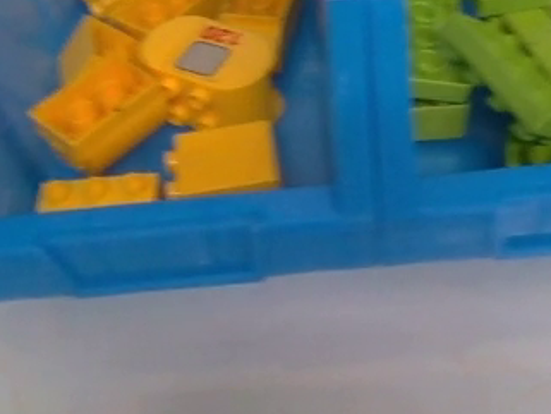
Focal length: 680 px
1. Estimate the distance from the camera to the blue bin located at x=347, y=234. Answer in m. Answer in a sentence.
The range from the camera to the blue bin located at x=347, y=234 is 0.224 m.
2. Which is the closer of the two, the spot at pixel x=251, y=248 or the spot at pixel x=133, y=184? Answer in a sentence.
Of the spot at pixel x=133, y=184 and the spot at pixel x=251, y=248, the one nearer the lens is the spot at pixel x=251, y=248.
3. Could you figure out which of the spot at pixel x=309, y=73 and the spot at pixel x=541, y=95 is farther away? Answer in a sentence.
Out of the spot at pixel x=309, y=73 and the spot at pixel x=541, y=95, the one further from the camera is the spot at pixel x=309, y=73.
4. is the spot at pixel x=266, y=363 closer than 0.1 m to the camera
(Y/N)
N
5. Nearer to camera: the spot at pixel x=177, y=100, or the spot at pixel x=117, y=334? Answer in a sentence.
Weighing the spot at pixel x=177, y=100 against the spot at pixel x=117, y=334 for camera distance, the nearer is the spot at pixel x=117, y=334.
